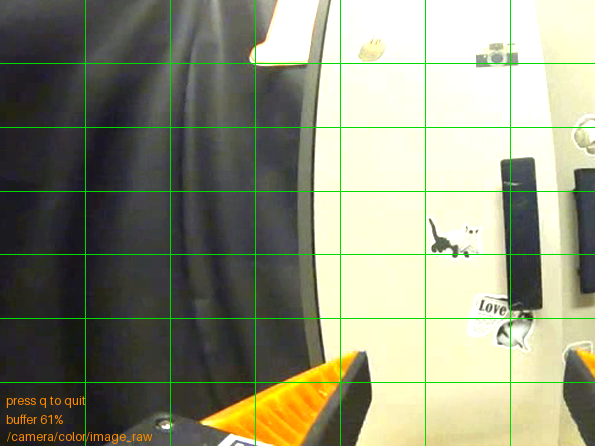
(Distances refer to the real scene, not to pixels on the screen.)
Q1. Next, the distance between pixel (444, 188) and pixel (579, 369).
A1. 264 millimeters

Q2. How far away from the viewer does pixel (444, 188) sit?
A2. 342 millimeters

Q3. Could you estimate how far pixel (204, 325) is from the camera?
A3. 793 millimeters

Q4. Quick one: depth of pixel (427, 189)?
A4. 350 millimeters

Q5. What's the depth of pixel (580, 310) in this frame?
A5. 336 millimeters

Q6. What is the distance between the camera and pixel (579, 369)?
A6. 103 millimeters

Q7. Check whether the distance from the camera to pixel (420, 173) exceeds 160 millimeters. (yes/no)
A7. yes

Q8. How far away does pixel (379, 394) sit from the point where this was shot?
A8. 361 millimeters

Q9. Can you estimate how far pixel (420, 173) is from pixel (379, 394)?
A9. 257 millimeters

